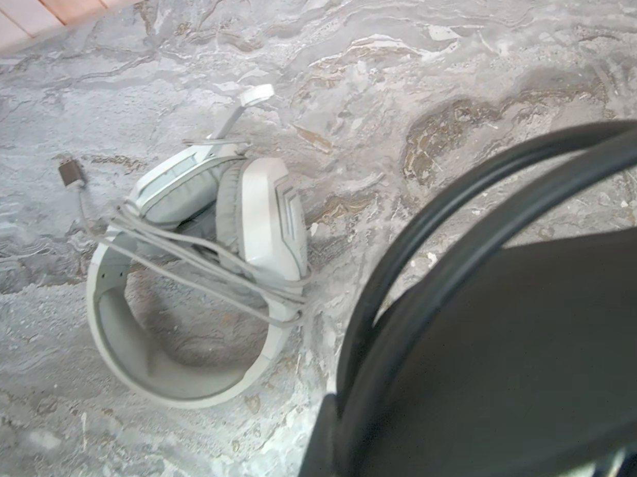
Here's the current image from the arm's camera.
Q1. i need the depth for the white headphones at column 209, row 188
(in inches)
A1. 10.8

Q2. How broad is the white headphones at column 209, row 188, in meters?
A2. 0.201

